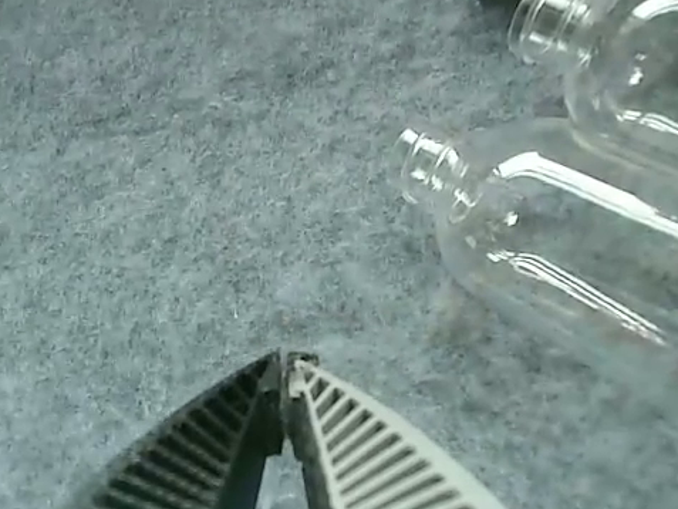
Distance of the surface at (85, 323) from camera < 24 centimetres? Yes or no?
Yes
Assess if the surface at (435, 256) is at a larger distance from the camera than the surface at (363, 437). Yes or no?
Yes
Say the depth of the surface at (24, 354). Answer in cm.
~19.5 centimetres
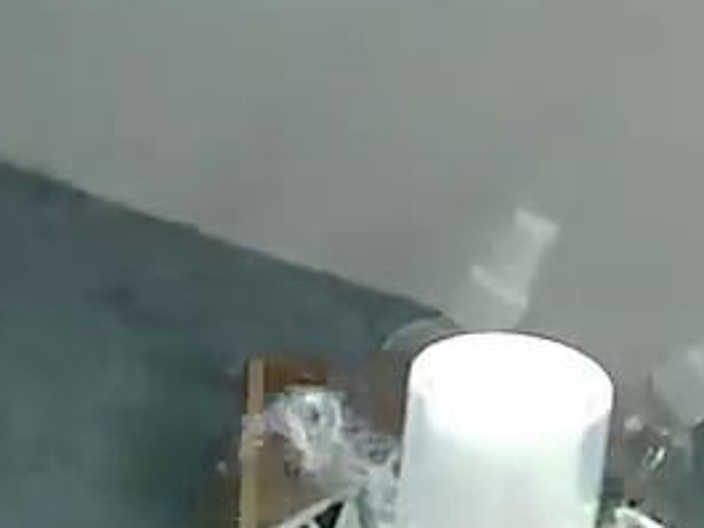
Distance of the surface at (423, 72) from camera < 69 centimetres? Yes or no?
Yes
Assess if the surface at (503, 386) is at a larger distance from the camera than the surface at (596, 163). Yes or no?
No
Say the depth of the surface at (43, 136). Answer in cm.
~50.4 centimetres
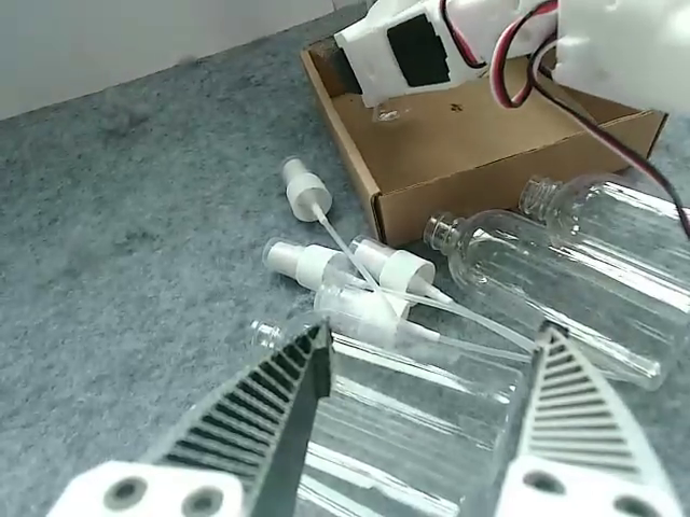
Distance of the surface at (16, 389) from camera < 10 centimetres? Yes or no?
No
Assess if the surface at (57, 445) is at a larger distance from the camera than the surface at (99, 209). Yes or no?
No
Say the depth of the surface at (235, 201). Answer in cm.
~30.1 centimetres
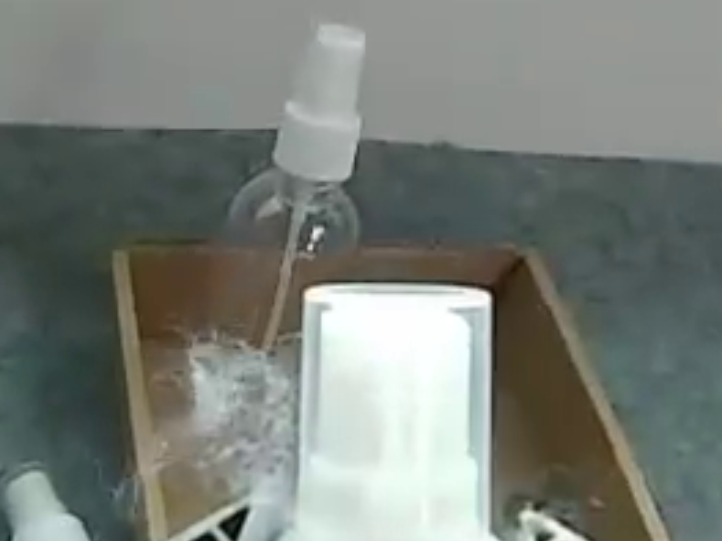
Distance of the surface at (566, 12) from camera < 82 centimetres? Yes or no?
Yes
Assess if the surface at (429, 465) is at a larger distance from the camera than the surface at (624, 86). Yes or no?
No
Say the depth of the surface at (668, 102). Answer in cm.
~57.2 centimetres
